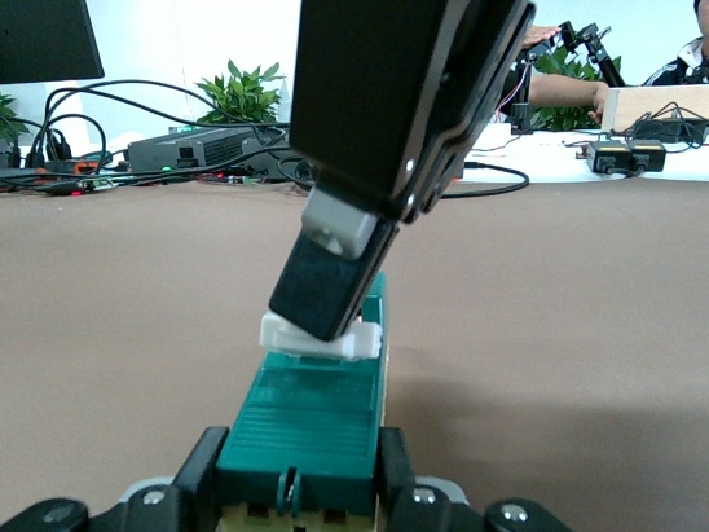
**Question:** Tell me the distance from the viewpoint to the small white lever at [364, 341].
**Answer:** 0.169 m

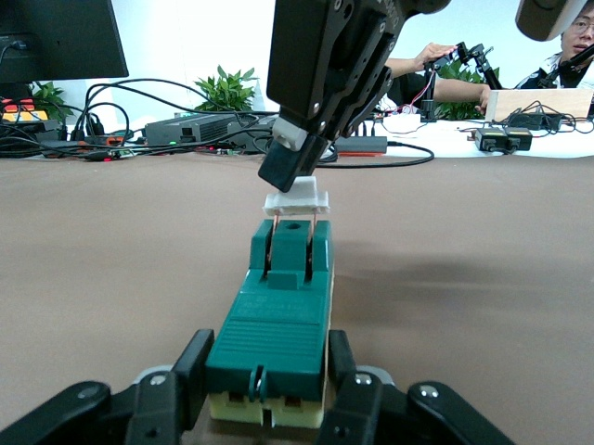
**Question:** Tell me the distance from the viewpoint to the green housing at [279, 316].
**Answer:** 0.154 m

